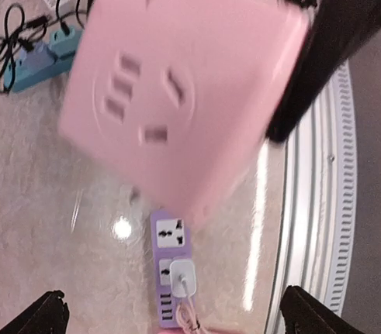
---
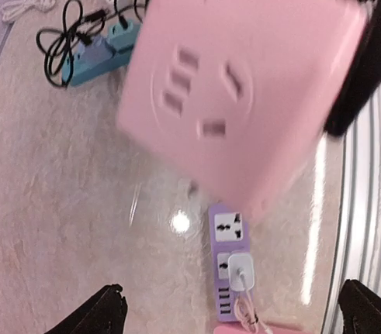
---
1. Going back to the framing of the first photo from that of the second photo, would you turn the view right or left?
right
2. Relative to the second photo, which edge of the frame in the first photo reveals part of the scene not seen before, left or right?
right
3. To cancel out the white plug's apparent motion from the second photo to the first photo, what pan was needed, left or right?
left
